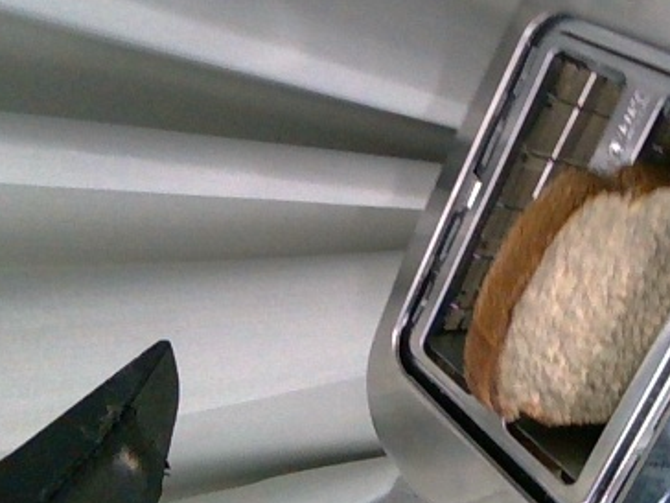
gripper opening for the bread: 6.2 centimetres
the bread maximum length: 9.9 centimetres
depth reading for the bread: 24.4 centimetres
